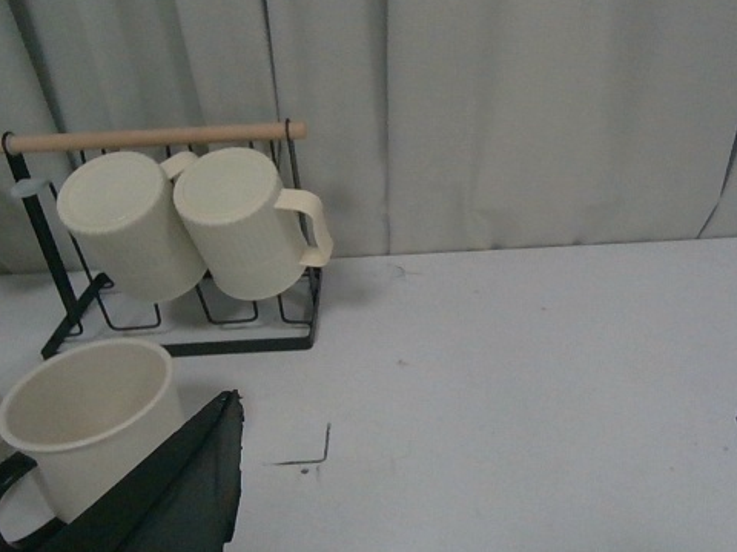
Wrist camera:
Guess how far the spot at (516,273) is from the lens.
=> Roughly 23.5 in.
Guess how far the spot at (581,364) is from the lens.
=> Roughly 18.9 in.
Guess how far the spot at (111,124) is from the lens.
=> Roughly 21.2 in.
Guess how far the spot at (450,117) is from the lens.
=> Roughly 20.9 in.
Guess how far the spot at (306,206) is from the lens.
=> Roughly 16.9 in.
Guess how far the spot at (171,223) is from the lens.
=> Roughly 17.2 in.
